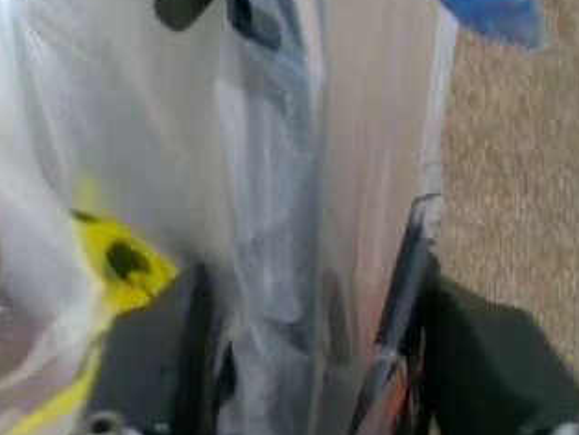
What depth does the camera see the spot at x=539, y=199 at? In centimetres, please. 31.9 cm.
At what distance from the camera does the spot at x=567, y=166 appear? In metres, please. 0.318 m.
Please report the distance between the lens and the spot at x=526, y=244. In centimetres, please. 31.5 cm.
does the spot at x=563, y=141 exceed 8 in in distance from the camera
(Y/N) Y.
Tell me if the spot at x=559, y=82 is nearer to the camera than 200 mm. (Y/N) N.
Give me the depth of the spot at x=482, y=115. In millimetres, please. 342 mm.
